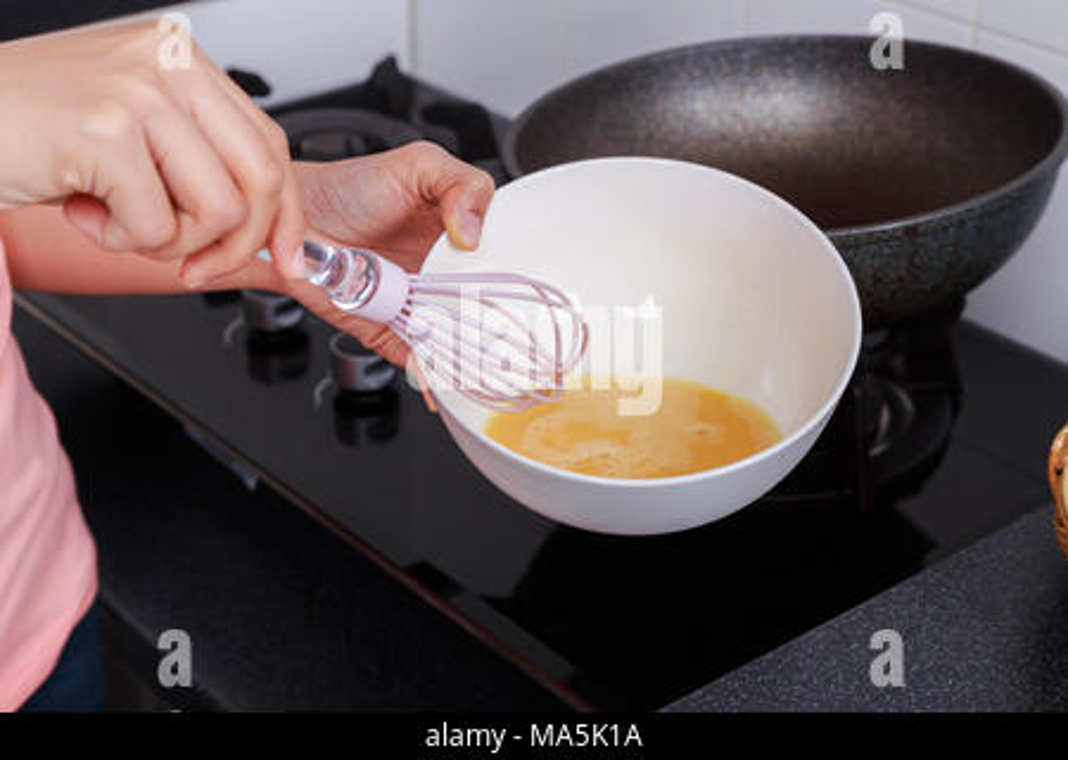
40cm wide hole, the white mixing bowl pass or not
Return a boolean.

True

Depth reading at the white mixing bowl? Answer in centimetres. No need to be exact.

98cm.

